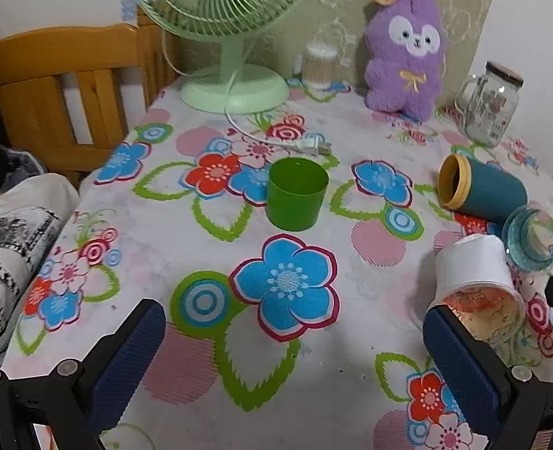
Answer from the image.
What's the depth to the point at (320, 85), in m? 0.50 m.
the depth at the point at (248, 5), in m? 0.28 m.
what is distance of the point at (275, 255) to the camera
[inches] 10 in.
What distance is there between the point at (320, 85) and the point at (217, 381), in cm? 48 cm.
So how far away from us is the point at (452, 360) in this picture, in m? 0.08 m.
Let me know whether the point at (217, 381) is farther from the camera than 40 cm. No.
